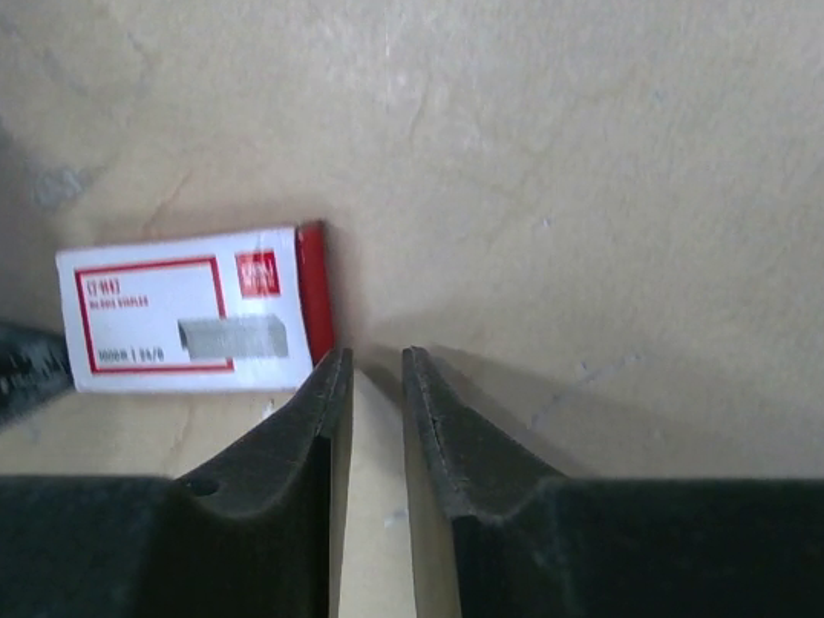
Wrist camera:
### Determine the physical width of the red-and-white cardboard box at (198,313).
About 3.6 centimetres

